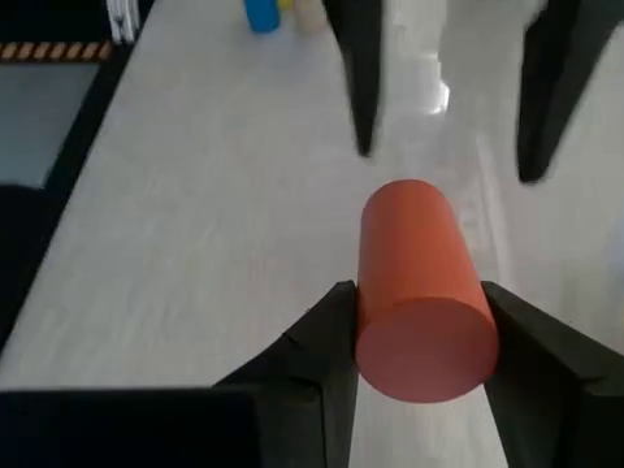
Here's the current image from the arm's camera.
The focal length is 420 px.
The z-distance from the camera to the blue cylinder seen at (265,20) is 38.7 centimetres.
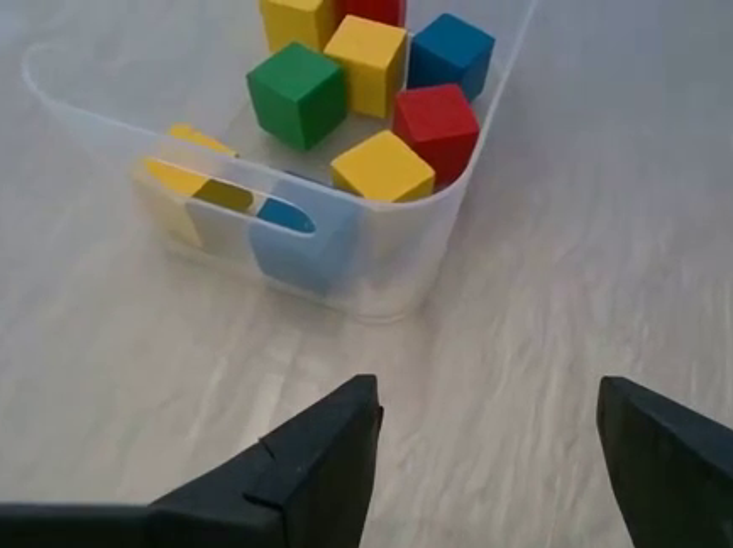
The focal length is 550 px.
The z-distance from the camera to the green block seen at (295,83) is 22.8 centimetres.
